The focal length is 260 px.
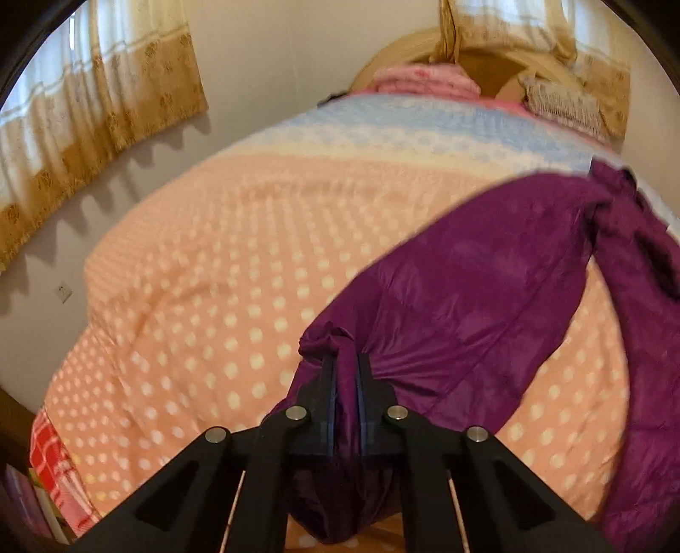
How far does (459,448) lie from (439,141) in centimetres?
55.3

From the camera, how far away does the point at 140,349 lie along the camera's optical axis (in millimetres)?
188

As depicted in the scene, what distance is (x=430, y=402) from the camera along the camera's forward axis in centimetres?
11.7

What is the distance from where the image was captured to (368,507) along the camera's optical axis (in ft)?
0.260

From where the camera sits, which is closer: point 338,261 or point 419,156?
point 338,261

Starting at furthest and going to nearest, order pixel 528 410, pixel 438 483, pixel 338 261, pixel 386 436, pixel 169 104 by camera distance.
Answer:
pixel 169 104, pixel 338 261, pixel 528 410, pixel 386 436, pixel 438 483

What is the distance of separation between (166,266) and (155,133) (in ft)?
4.148

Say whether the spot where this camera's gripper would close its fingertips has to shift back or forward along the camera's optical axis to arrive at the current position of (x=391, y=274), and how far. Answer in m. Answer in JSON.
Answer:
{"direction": "forward", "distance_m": 0.034}

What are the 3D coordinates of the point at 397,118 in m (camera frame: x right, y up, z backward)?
(0.160, 0.498, -0.613)

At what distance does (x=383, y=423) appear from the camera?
0.236 ft

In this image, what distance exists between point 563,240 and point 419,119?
1.983 feet

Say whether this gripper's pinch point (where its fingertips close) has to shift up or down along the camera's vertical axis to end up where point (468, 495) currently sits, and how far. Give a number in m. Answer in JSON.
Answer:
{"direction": "down", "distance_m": 0.018}

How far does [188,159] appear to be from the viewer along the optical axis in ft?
3.841

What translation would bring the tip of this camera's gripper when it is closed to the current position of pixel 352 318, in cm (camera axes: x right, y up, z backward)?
(0.6, 2.2, -0.6)

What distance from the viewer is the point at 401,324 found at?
5.64 inches

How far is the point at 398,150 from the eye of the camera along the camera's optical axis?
41.5 cm

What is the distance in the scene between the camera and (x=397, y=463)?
0.062m

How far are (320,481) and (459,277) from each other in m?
0.143

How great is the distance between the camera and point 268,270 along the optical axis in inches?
8.96

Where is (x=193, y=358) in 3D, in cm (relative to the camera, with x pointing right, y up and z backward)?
(-11.5, -5.0, -17.7)

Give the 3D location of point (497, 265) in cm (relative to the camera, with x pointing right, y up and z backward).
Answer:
(11.3, 2.0, -16.6)

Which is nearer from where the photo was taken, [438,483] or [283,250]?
[438,483]

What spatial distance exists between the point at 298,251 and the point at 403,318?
13.0cm

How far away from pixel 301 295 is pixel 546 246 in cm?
21.5

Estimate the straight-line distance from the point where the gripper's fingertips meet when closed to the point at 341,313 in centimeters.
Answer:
2.6

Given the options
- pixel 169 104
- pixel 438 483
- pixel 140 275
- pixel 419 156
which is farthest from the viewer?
pixel 169 104

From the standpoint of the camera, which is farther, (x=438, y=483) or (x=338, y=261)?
(x=338, y=261)
